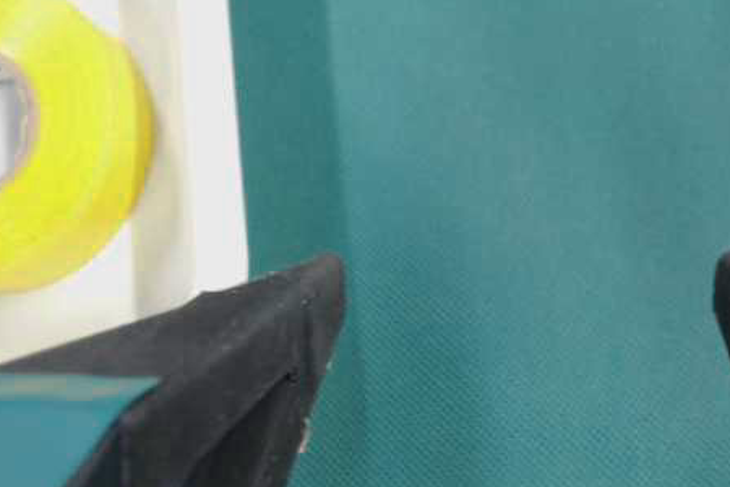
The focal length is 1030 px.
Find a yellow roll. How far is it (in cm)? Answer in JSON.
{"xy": [68, 133], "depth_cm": 23.6}
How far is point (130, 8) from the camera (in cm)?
26.3
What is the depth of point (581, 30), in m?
0.25
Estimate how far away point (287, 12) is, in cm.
25.9
